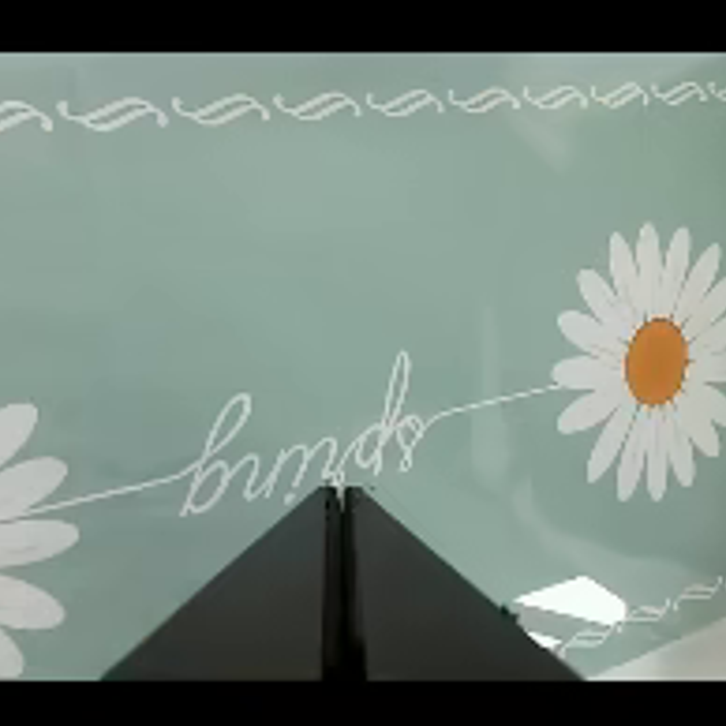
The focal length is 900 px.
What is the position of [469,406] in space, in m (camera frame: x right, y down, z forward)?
(0.041, 0.017, 0.345)

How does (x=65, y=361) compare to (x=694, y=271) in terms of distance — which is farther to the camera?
(x=694, y=271)

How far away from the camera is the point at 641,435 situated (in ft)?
1.284

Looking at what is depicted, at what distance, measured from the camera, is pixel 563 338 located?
36.5cm

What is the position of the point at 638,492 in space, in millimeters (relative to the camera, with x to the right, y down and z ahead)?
(120, 56, 392)

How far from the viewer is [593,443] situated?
0.377m

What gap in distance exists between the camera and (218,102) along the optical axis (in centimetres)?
28.8

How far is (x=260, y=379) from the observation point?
301mm

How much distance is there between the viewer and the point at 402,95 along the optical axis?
0.321 meters

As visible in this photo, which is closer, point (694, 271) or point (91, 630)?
point (91, 630)

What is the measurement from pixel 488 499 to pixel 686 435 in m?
0.112

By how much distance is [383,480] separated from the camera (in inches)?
12.90

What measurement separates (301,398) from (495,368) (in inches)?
3.30

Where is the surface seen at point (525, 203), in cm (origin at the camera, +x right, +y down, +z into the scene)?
(6.3, -6.2, 35.1)

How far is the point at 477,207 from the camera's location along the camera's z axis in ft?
1.114

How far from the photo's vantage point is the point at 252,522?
0.994 feet

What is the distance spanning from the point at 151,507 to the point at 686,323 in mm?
248

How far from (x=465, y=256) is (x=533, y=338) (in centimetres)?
4.6

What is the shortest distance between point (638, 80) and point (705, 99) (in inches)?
1.59

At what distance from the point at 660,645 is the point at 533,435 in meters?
0.128
